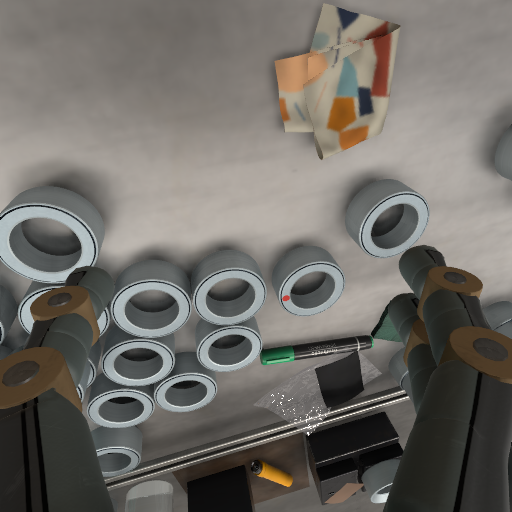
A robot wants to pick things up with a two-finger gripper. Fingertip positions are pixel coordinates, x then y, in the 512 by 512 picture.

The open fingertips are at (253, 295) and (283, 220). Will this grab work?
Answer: No

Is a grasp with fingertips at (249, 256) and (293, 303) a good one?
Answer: No

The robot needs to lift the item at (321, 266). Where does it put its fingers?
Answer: [[268, 296], [343, 265]]

